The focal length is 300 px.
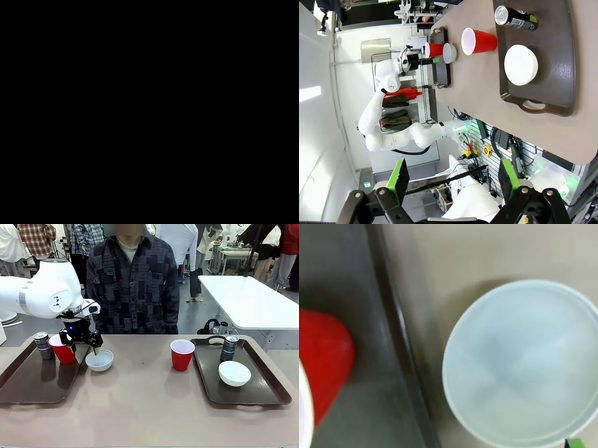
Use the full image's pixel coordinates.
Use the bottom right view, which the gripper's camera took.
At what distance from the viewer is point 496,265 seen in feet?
0.713

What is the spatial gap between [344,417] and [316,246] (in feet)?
0.449

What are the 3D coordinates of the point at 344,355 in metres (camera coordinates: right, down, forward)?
(-0.073, 0.013, 0.201)

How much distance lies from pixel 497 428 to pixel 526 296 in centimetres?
10.4

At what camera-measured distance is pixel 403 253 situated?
0.695 ft

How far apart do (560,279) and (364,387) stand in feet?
0.580

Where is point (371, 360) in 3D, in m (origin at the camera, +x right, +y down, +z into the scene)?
(-0.060, 0.019, 0.224)

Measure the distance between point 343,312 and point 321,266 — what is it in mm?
39

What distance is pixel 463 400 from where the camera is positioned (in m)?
0.220

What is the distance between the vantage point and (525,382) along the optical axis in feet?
0.767

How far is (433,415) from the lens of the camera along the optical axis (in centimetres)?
23.4

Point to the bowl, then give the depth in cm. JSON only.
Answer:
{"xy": [528, 365], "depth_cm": 23.2}

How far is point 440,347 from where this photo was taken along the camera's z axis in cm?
22.5

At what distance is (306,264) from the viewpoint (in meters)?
0.206

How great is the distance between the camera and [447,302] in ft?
0.722
